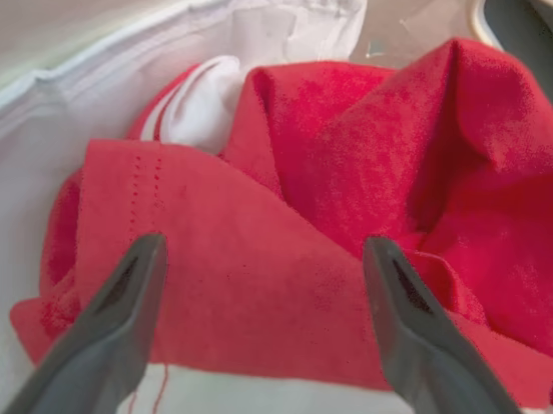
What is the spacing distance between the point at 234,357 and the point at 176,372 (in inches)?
0.55

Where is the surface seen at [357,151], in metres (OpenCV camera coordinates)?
(0.023, -0.016, 0.137)

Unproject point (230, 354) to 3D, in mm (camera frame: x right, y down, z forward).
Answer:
(-10, 34, 113)

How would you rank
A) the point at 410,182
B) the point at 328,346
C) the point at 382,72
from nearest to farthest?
the point at 328,346 → the point at 410,182 → the point at 382,72

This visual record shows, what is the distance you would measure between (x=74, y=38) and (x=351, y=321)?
0.101m

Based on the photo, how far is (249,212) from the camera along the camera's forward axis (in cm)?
12.3

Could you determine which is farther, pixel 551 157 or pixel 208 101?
pixel 208 101

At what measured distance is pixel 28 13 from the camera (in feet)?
0.357

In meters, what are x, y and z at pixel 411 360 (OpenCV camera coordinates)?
(0.022, 0.025, 0.081)

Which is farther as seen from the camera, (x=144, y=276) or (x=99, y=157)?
(x=99, y=157)

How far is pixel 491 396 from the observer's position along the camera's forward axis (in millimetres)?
70

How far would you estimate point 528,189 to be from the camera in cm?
13.3

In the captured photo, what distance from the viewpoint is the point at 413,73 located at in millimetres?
130

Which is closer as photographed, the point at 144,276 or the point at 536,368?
the point at 144,276

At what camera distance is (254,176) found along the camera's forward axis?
0.132 meters

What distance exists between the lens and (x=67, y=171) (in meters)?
0.154

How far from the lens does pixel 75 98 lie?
0.450 feet

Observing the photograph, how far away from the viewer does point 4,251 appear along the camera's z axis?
0.150 m

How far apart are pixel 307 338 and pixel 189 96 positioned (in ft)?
0.258

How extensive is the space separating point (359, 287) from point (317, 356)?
0.76 inches

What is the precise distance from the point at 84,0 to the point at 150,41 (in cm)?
2.9

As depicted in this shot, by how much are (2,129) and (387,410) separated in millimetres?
118

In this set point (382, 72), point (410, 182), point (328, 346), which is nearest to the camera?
point (328, 346)
